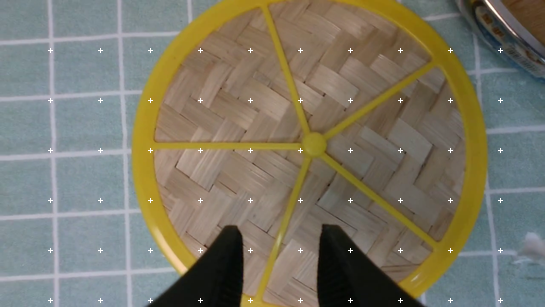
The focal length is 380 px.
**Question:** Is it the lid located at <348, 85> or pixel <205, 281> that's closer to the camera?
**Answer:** pixel <205, 281>

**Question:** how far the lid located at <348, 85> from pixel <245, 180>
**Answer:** 8.1 centimeters

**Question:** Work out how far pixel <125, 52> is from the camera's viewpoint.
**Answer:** 25.5 centimeters

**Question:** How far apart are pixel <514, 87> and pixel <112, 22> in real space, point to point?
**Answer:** 26.5 centimeters

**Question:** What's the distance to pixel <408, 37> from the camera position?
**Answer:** 23.7 centimeters

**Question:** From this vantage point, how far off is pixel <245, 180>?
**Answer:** 22.0 centimeters

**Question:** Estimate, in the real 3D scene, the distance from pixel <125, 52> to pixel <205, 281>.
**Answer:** 21.4 centimeters

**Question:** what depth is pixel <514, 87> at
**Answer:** 24.8 centimeters

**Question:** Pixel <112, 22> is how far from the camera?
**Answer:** 25.6 centimeters

